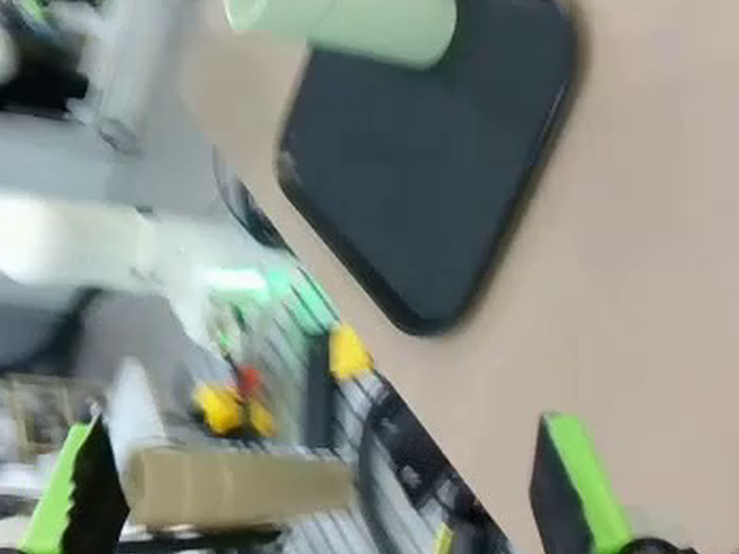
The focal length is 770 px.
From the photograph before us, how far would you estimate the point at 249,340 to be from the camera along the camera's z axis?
1043 millimetres

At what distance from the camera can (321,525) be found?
0.894 m

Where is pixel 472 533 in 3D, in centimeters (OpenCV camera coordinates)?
(9.0, 22.1, 63.5)

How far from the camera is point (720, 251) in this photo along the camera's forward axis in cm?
36.3

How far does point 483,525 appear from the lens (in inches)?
25.18

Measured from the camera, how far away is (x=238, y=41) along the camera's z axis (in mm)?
929

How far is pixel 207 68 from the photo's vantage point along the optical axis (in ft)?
3.281

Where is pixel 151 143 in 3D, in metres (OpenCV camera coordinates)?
(-1.170, -0.715, 3.991)

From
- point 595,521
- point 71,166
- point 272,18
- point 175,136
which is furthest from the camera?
point 71,166

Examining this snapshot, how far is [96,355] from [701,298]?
437.0 cm

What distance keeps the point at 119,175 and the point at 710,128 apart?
4.251 metres

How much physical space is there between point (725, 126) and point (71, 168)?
4.225m

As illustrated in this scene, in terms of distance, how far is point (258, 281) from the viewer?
103.5cm

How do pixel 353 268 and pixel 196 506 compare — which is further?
pixel 196 506

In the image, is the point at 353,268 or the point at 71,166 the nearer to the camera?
the point at 353,268

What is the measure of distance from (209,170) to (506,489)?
289.1 cm

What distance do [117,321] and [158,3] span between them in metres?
1.780

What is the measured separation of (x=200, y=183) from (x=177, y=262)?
2361mm

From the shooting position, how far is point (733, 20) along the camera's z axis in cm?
36.1

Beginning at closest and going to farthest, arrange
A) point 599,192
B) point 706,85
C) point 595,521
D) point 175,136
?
point 595,521
point 706,85
point 599,192
point 175,136

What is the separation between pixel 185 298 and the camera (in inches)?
40.40

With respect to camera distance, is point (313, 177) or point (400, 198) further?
point (313, 177)

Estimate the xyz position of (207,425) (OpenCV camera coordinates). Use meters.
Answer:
(-0.214, 0.201, 1.002)
